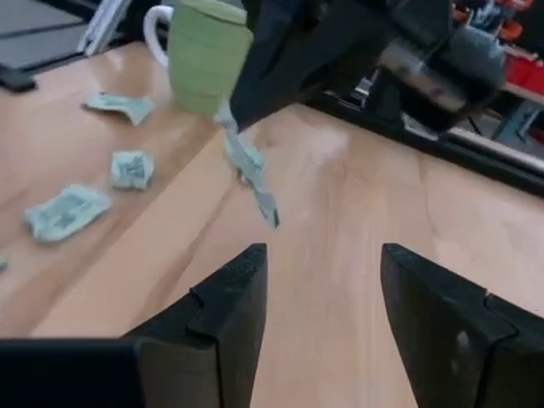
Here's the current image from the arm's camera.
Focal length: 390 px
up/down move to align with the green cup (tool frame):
Up 6.2 centimeters
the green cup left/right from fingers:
Left 7.9 centimeters
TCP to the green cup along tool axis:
29.8 centimeters
